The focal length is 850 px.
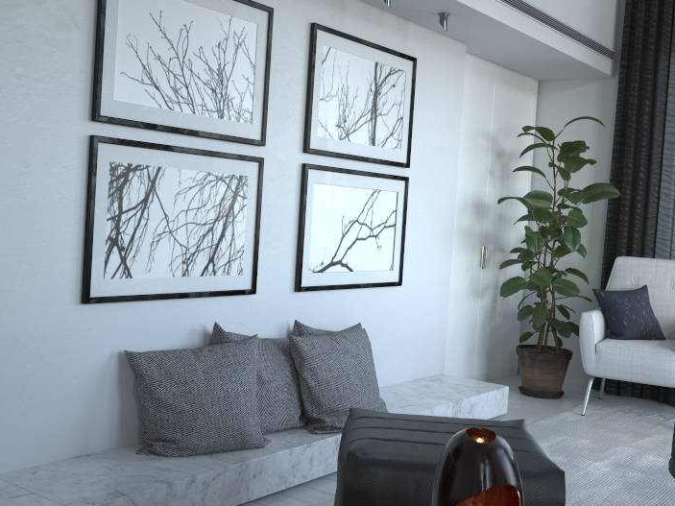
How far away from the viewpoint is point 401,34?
156 inches

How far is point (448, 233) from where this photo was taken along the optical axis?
4.46 meters

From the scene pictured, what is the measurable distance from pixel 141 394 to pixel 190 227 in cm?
60

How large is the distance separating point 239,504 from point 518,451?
0.97 meters

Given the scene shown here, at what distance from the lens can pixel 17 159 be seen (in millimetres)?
2417

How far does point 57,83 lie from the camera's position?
2500mm

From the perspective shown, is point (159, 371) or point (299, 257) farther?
point (299, 257)

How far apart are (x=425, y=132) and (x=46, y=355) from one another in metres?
2.29

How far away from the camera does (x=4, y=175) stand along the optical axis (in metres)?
2.39

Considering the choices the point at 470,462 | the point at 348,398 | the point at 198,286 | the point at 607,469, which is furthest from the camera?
the point at 607,469

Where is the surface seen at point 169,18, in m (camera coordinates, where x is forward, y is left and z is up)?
(2.80, 0.56, 0.78)

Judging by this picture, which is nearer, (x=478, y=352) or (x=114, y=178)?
(x=114, y=178)

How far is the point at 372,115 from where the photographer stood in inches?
149

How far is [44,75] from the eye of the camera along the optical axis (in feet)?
8.08

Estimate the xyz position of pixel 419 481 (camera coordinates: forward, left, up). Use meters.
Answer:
(2.10, -0.20, -0.56)

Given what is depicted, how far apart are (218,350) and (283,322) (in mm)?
561

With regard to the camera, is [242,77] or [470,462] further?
[242,77]

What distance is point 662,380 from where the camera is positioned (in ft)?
13.9

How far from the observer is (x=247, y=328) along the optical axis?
10.7 ft

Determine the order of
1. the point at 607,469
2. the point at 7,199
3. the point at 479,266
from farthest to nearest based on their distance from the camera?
the point at 479,266 → the point at 607,469 → the point at 7,199

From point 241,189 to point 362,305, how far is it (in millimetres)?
984

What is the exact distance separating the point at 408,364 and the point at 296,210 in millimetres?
1198

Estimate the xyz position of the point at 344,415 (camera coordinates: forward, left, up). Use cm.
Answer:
(318, -2, -61)
